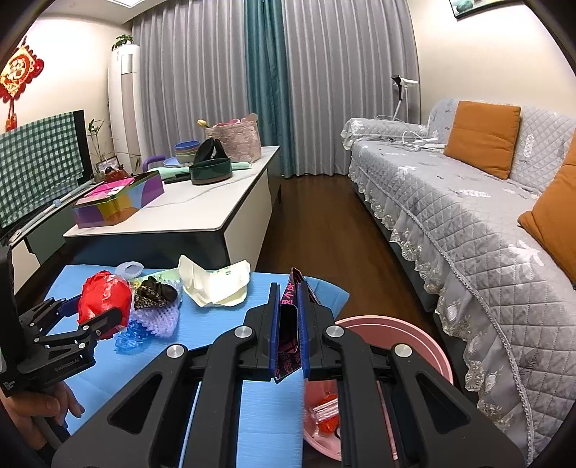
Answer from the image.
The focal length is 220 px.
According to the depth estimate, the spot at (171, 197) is 56.7 centimeters from the camera.
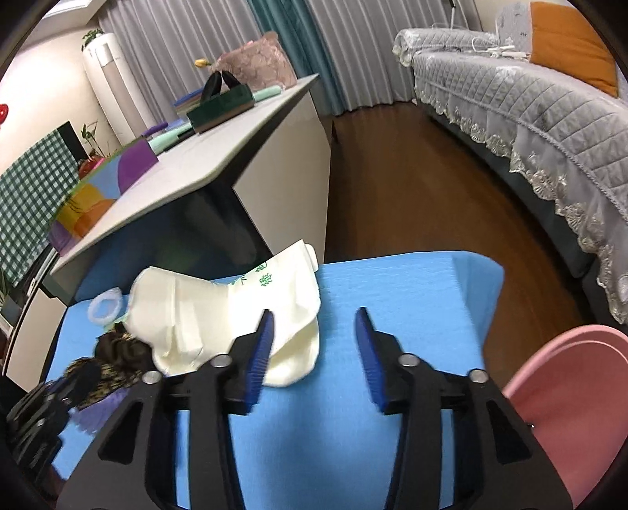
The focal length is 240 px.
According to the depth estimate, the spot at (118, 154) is 29.4 centimeters from the camera.
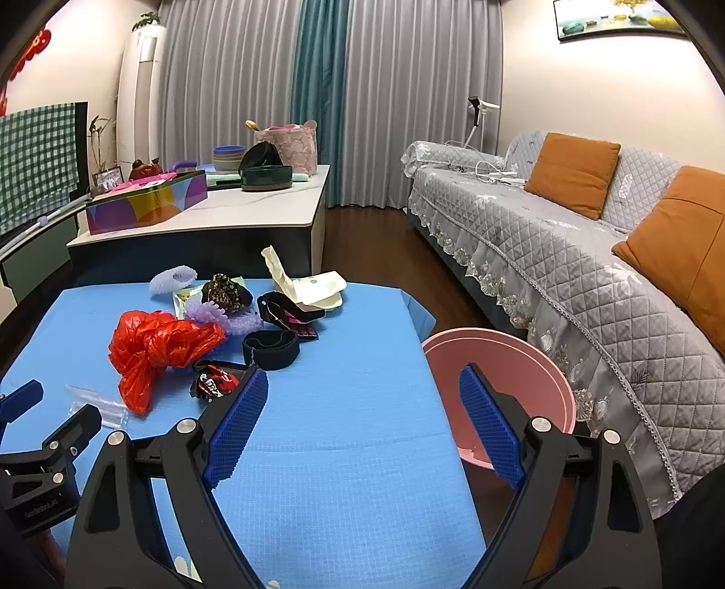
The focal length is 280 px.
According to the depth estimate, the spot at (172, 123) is 158.0 centimeters from the camera.
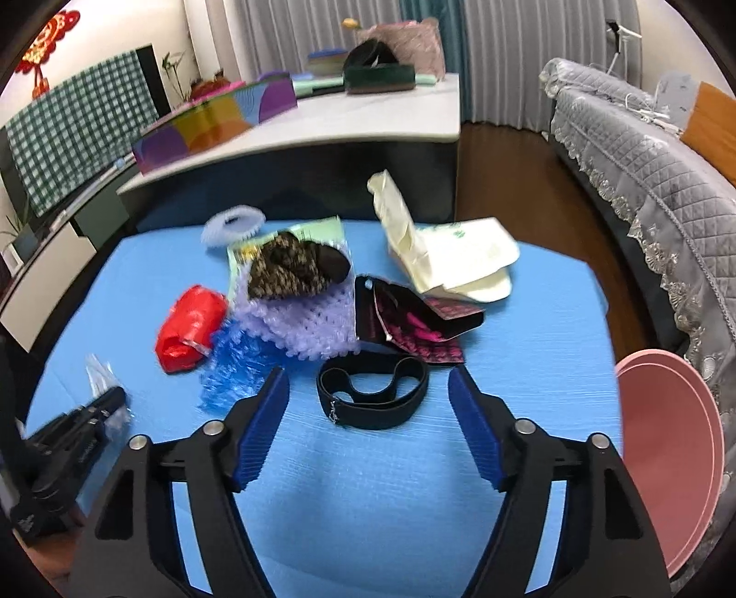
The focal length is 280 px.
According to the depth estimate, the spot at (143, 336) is 22.8 centimeters from the camera.
